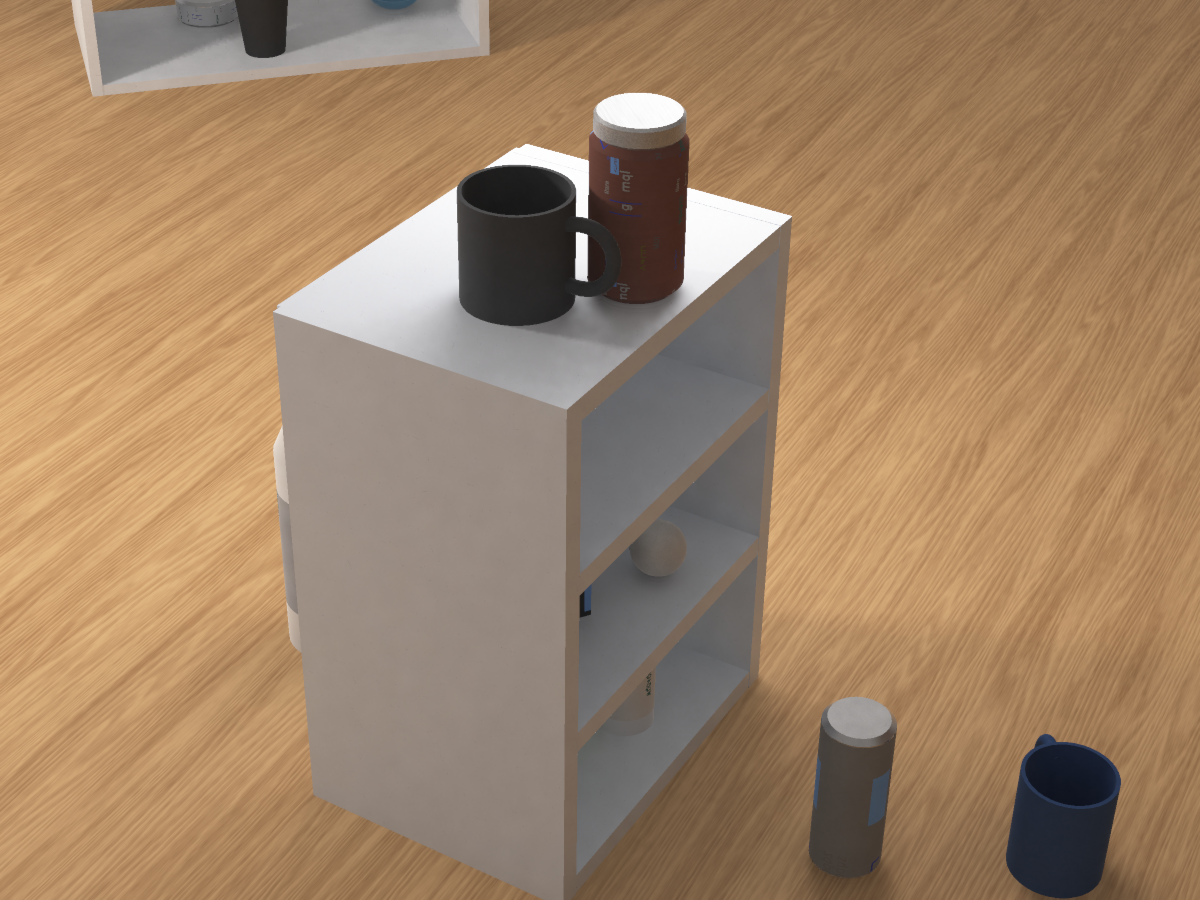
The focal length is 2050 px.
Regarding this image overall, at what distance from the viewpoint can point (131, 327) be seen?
2.143 metres

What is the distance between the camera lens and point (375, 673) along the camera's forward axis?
4.746ft

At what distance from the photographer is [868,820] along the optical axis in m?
1.456

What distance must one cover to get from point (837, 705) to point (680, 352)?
29.1 cm

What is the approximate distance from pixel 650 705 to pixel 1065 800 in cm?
32.0

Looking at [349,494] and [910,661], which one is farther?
[910,661]

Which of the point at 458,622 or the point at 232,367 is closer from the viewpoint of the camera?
the point at 458,622

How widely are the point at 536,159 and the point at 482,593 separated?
358 millimetres

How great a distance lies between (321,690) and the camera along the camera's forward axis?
148.9 centimetres

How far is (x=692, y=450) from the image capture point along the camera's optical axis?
144.1cm

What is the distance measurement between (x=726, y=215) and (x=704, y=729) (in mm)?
416

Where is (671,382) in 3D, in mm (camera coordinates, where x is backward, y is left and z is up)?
(-1517, -53, 50)

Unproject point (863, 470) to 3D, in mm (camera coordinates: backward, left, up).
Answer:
(-1938, -249, -19)

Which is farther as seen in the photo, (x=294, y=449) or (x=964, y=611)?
(x=964, y=611)

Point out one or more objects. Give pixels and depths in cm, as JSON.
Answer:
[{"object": "can", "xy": [852, 786], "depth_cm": 143.6}, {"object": "ball", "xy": [659, 549], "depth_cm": 151.3}]

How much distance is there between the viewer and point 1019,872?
1.486 m

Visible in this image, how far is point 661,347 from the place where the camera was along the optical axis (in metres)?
1.324

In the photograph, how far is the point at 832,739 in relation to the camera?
142.4 cm
